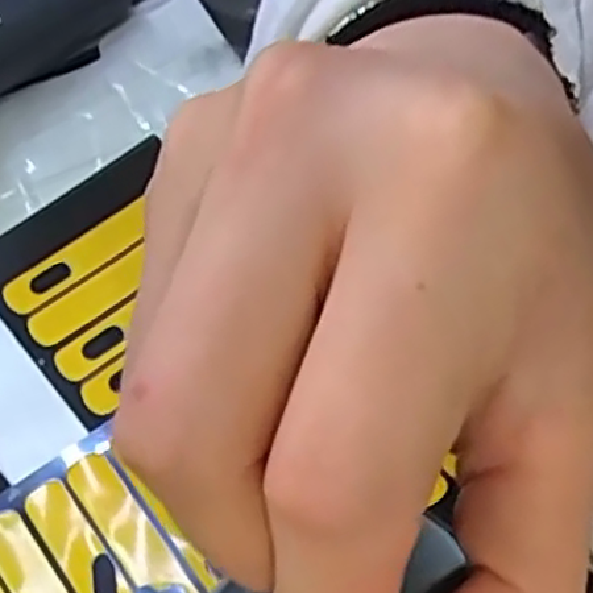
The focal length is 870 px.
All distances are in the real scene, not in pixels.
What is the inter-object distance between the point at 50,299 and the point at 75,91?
0.11 meters

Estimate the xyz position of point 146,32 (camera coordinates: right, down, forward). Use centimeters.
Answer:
(-7.4, -12.8, 43.5)

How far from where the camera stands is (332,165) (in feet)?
0.34

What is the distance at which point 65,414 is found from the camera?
33.8 cm

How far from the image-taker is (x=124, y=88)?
416mm

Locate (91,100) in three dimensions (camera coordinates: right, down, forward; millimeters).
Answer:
(-97, -92, 413)

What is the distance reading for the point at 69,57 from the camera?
420mm

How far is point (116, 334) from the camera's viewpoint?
35.6 centimetres

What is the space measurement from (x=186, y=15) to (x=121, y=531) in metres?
0.26

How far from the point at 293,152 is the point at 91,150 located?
1.023 ft

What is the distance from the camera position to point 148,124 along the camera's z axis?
40.6 cm

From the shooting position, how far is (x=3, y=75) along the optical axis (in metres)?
0.40

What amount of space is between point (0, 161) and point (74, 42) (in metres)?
0.07

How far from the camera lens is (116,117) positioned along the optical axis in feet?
1.34

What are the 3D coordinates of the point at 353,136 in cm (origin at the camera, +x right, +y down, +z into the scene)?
(0.6, -1.8, 10.4)

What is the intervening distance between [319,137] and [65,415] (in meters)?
0.26

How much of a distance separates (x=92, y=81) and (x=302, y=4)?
19.1 centimetres

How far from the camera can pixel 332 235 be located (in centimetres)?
10.5
